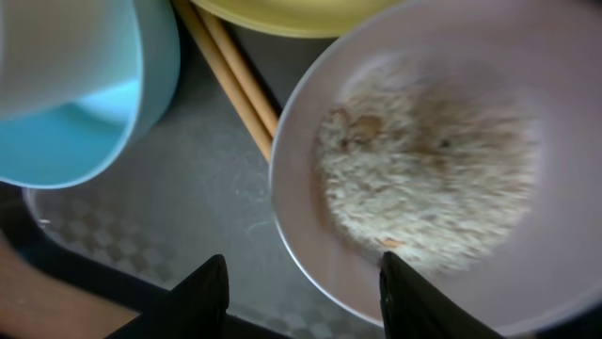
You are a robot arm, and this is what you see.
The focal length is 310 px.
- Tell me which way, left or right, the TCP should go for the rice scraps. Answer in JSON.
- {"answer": "right"}
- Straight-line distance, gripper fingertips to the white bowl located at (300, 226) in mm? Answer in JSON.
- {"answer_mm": 57}
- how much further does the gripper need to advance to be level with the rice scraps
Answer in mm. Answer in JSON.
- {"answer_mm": 60}
